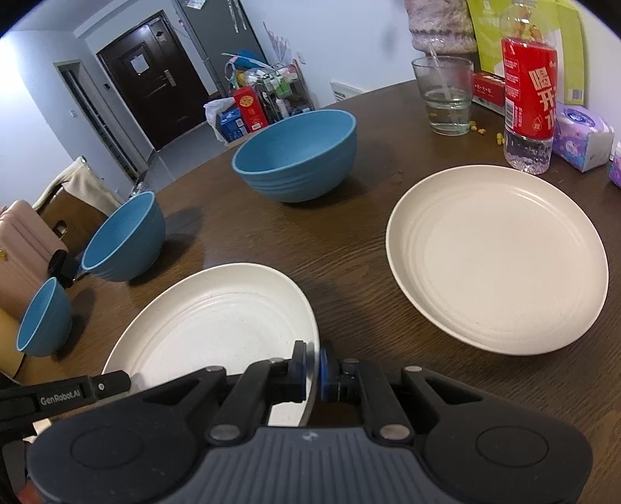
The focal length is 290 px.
Depth check: which is nearer the camera, the spot at pixel (318, 73) or the spot at pixel (263, 151)?
The spot at pixel (263, 151)

Which sits closer to the camera, the spot at pixel (276, 370) or the spot at pixel (136, 268), in this frame?
The spot at pixel (276, 370)

Report the depth value at the spot at pixel (385, 180).
31.5 centimetres

Depth-wise, the spot at pixel (187, 211) or the spot at pixel (333, 262): which comes first?
The spot at pixel (333, 262)

For the log: distance between the spot at pixel (333, 262) and the spot at pixel (318, 73)?
151.2 centimetres

